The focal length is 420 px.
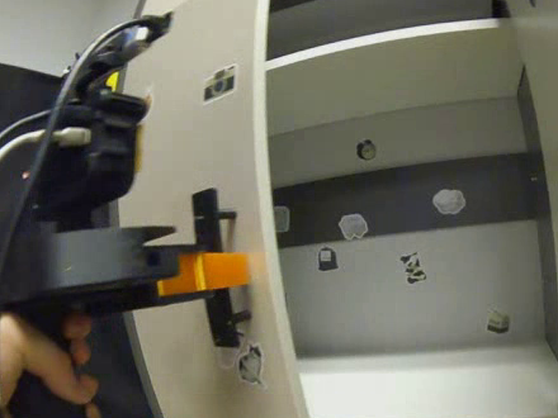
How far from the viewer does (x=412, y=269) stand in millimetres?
599

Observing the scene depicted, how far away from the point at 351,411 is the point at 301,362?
0.242 meters

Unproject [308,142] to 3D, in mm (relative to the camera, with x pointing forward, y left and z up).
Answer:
(706, -46, 132)

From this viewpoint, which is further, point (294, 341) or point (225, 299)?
point (294, 341)

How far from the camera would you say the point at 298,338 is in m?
0.687

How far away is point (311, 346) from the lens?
67.4 cm

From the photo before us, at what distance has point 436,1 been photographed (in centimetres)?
54.6

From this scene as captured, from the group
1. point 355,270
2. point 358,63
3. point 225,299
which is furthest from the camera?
point 355,270

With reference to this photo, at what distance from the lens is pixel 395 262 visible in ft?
2.013

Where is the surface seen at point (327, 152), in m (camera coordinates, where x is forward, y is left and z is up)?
(0.686, -0.078, 0.109)

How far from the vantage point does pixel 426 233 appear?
23.36 inches

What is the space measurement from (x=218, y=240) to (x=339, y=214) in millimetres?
368

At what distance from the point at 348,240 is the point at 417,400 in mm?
330

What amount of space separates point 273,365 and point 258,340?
27 mm

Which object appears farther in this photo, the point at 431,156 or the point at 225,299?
the point at 431,156

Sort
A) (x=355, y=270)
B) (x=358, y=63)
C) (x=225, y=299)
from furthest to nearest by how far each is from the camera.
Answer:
(x=355, y=270), (x=358, y=63), (x=225, y=299)

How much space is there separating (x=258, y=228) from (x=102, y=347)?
32.57 inches

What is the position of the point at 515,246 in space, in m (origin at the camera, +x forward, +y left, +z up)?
(0.526, -0.348, -0.054)

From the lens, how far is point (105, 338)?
3.052 ft

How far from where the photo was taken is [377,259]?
628 mm

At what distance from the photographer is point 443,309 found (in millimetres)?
570

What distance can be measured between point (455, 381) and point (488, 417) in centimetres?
11.0
